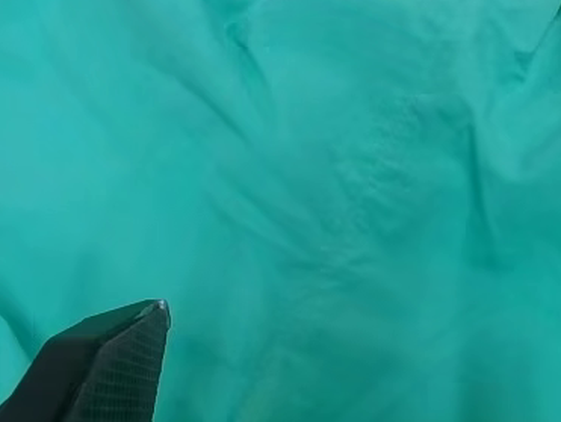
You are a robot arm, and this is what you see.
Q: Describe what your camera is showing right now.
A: A creased teal cloth fills the view, with a dark, ridged gripper finger reaching in from one corner.
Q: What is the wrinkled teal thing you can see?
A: A piece of cloth
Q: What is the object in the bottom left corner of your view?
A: A black gripper finger
Q: Who is nearer to the camera, pixel (167, 17) or pixel (6, 297)?
A: Pixel (6, 297).
Q: For the log: distance between pixel (206, 153) and the cloth at (369, 201) (cm)?
A: 5.4 cm.
Q: camera to the cloth at (369, 201) distance pls
Give it in cm.
A: 17.2 cm.
